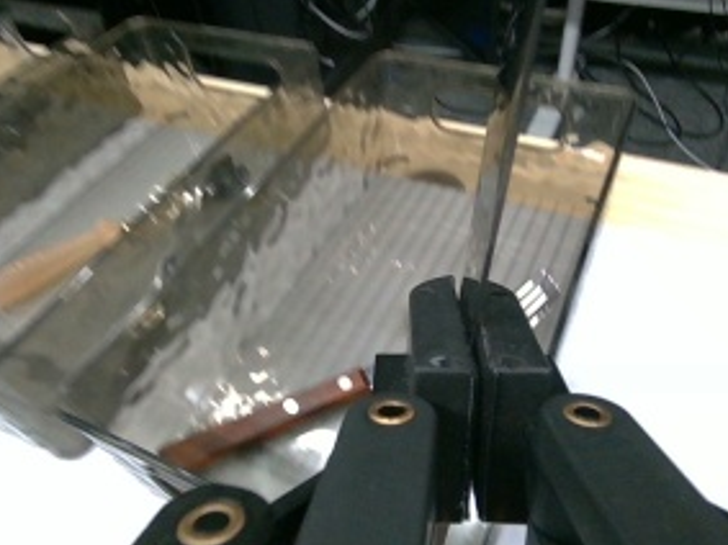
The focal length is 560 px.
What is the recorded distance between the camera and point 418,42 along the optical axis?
1.746m

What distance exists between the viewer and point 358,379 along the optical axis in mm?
263

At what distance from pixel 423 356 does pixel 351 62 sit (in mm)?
1637

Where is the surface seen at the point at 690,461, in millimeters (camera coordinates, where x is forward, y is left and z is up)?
(228, -140, -81)

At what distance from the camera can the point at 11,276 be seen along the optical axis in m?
0.338

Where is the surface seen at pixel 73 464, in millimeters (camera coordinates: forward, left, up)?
(269, 136, -90)

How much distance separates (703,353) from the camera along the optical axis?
0.260 m

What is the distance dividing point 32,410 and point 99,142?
0.230 m

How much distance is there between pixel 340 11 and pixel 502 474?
1667mm

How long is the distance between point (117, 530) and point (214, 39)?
1.006 feet

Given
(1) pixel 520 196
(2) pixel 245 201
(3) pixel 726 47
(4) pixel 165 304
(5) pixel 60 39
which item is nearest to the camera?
(4) pixel 165 304

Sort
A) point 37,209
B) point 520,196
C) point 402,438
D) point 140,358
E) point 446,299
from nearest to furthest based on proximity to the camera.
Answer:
point 402,438 < point 446,299 < point 140,358 < point 520,196 < point 37,209

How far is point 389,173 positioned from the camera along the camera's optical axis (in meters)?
0.381

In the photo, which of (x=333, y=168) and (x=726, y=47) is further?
(x=726, y=47)

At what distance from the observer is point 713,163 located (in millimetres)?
1317

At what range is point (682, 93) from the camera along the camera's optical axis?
1.498m

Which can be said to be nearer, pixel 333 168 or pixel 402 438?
pixel 402 438

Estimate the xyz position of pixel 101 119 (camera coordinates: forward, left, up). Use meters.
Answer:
(0.406, 0.183, 0.108)

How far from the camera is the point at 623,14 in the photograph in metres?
1.664

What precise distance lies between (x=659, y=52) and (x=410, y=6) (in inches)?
30.41

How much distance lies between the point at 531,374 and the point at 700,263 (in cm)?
27.7

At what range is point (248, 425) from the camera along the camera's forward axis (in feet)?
0.838

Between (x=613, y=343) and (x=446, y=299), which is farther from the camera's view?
(x=613, y=343)
